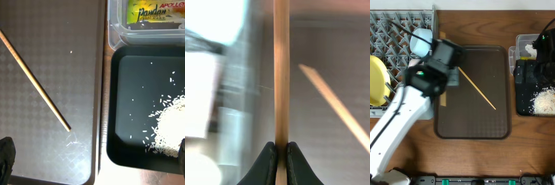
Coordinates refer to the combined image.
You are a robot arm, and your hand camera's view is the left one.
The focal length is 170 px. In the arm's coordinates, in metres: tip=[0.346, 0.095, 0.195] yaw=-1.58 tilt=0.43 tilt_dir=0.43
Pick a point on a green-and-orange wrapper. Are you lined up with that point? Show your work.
Green-and-orange wrapper: pixel (173, 11)
Spot straight below the gripper: (116, 106)
Error right in the image ~ 0.084 m
Error up in the image ~ 0.147 m
Image right, in the arm's axes = (cos(yaw), sin(yaw)) = (cos(-1.58), sin(-1.58)) = (-0.009, -1.000)
Image up, in the arm's axes = (-sin(yaw), cos(yaw)) = (1.000, -0.009)
Move = error right * image right + error up * image up = 0.084 * (-0.009, -1.000) + 0.147 * (1.000, -0.009) = (0.146, -0.085) m
Target = tip + move = (0.346, 0.095) + (0.146, -0.085) = (0.492, 0.010) m
Length of the move = sqrt(0.146**2 + (-0.085)**2) = 0.169 m
Lined up (within 0.02 m)? 0.169 >= 0.02, so no
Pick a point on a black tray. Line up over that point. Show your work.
Black tray: pixel (137, 103)
Spot straight below the gripper: (116, 106)
Error right in the image ~ 0.036 m
Error up in the image ~ 0.008 m
Image right, in the arm's axes = (cos(yaw), sin(yaw)) = (cos(-1.58), sin(-1.58)) = (-0.009, -1.000)
Image up, in the arm's axes = (-sin(yaw), cos(yaw)) = (1.000, -0.009)
Move = error right * image right + error up * image up = 0.036 * (-0.009, -1.000) + 0.008 * (1.000, -0.009) = (0.008, -0.036) m
Target = tip + move = (0.346, 0.095) + (0.008, -0.036) = (0.354, 0.059) m
Length of the move = sqrt(0.008**2 + (-0.036)**2) = 0.037 m
Lined up before the move (within 0.02 m)? 0.037 >= 0.02, so no
